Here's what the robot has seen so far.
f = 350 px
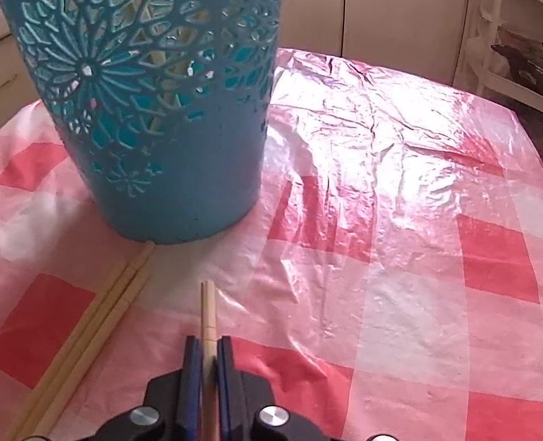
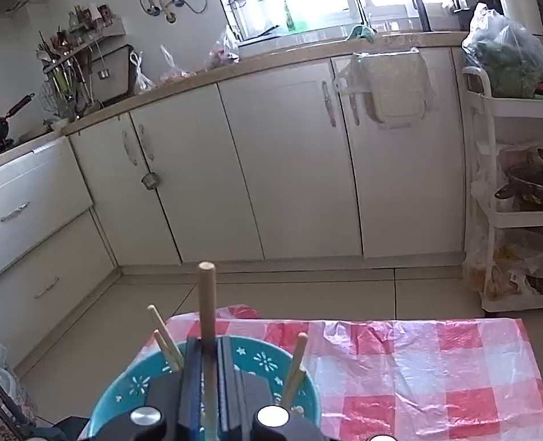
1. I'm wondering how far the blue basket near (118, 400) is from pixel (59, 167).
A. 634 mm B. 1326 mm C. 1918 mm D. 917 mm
B
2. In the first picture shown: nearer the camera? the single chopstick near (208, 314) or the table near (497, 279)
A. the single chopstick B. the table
A
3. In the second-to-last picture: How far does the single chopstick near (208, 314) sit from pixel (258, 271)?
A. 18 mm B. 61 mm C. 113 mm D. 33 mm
D
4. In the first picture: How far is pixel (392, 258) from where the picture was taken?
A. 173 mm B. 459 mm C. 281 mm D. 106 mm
A
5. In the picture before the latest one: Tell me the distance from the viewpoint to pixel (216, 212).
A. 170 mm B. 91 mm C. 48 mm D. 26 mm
A
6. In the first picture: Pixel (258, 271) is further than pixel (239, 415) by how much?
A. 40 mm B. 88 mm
B
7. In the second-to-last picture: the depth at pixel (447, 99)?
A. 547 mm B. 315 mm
B
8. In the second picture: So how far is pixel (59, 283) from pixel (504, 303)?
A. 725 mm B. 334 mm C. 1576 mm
C
